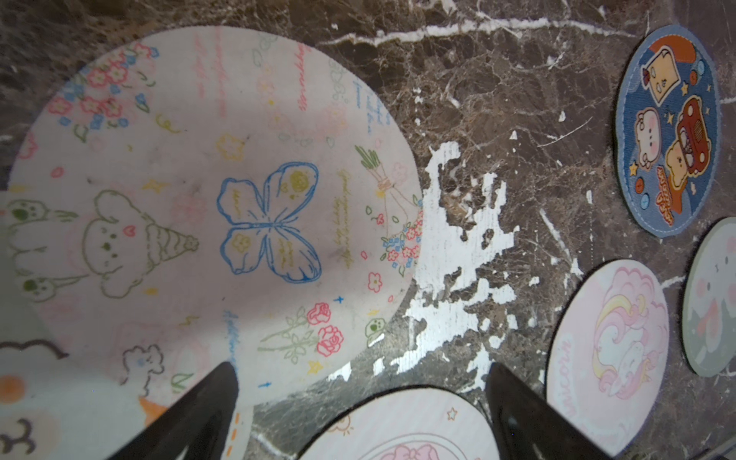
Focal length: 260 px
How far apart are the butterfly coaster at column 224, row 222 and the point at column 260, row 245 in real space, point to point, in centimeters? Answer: around 1.9 cm
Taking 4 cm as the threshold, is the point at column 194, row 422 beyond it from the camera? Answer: yep
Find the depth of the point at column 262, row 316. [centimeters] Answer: around 13.0 cm
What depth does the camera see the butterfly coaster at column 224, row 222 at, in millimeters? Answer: around 122 mm
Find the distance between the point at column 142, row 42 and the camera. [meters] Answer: around 0.108 m
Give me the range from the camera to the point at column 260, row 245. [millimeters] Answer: around 128 mm
